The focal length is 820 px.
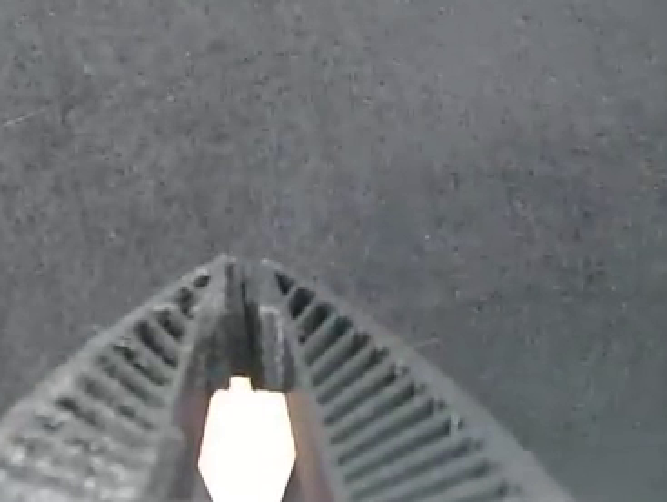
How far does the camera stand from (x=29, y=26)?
176 mm

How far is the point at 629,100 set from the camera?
17.5 centimetres

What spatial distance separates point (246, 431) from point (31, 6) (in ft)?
0.337

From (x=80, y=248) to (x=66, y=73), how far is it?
0.126 ft

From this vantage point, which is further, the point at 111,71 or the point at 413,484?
the point at 111,71

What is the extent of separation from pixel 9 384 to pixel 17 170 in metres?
0.044

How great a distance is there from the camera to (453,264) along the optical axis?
0.559 feet

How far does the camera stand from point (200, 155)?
17.3 centimetres

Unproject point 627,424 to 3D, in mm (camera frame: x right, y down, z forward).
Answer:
(57, 33, 167)

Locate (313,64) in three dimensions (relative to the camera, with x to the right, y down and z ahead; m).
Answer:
(-0.004, -0.040, 0.176)

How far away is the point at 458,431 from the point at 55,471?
0.144 feet

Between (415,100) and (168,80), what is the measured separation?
0.176 feet

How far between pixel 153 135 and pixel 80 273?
0.106 feet

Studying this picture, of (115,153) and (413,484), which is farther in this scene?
(115,153)

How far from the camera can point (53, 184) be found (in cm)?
17.2

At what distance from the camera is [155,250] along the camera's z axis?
0.558ft

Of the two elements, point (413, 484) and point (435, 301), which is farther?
point (435, 301)

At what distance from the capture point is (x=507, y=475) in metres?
0.089

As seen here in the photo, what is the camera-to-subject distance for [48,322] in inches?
6.60

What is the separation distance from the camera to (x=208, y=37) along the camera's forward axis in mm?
177

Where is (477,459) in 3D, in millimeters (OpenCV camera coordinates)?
(15, 22, 92)
